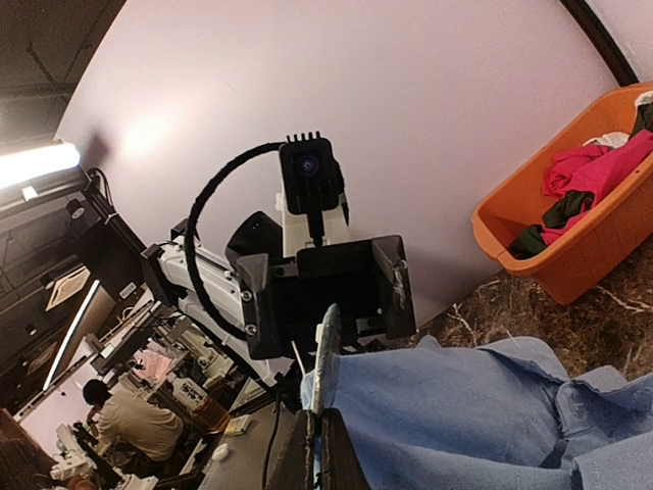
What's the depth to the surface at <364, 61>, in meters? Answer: 0.535 meters
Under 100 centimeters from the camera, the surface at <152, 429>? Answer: no
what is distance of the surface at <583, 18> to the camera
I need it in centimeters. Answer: 39.7 centimeters
